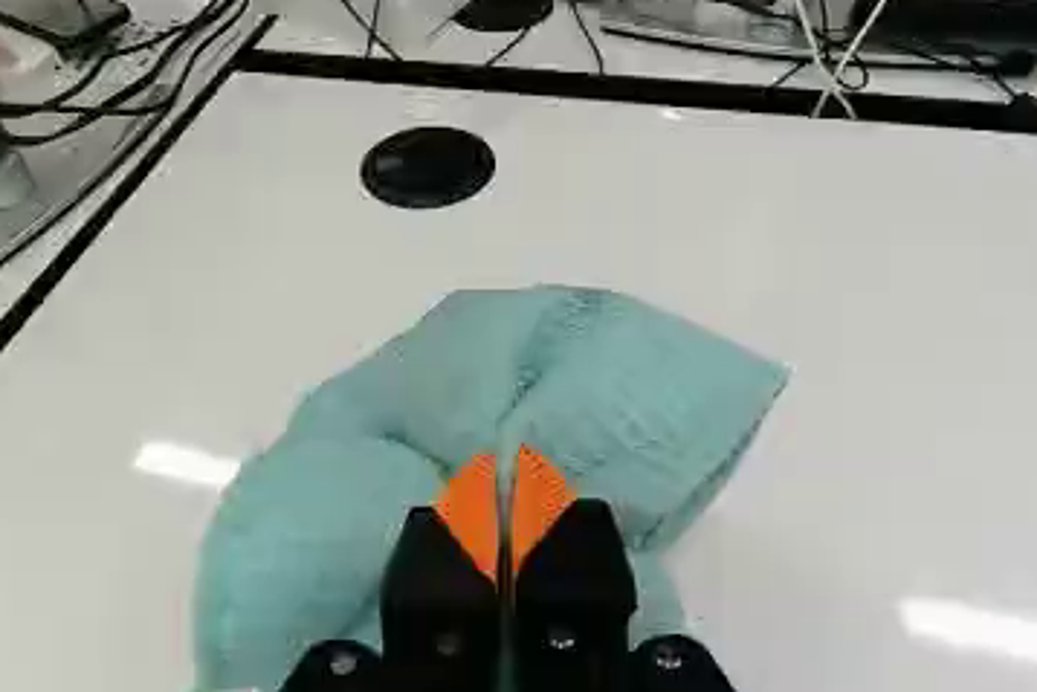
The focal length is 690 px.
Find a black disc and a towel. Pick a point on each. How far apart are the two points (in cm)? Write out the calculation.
Black disc: pixel (430, 166), depth ≈ 44.8 cm
Towel: pixel (641, 403), depth ≈ 21.2 cm
Offset across the image ≈ 16.7 cm
Depth offset = 44.8 − 21.2 = 23.6 cm
Straight-line distance = √(offset across the image² + depth offset²) = √(16.7² + 23.6²) = 28.9 cm
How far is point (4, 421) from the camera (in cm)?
32.9
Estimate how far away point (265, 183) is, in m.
0.44
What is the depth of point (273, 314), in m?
0.37
